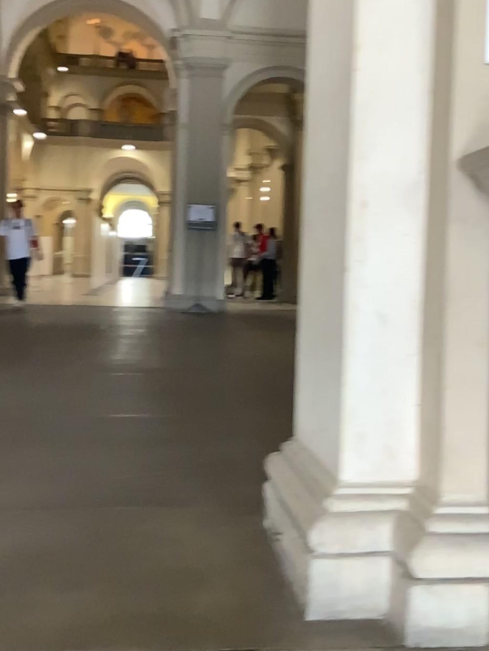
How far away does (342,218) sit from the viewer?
1942mm

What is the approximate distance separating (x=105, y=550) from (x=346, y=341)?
0.88 metres

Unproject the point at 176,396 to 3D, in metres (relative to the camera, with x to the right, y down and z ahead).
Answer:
(-0.38, 0.40, 4.80)

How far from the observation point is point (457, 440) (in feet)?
6.21

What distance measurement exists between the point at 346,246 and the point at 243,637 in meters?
0.87

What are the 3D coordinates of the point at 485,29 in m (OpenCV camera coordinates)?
(0.52, -0.64, 1.79)

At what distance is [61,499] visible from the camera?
2.73 meters

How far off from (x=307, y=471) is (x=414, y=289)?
58 centimetres

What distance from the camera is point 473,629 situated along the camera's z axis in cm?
175

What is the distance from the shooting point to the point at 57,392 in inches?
186

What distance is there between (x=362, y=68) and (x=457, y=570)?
3.66ft

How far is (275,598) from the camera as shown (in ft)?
6.63

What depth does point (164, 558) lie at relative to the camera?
223 cm

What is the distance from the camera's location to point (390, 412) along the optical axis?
1972mm

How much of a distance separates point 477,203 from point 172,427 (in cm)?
239

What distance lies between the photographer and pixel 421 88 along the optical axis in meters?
1.93

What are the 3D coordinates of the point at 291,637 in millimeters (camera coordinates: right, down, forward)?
(98, 650, 1817)
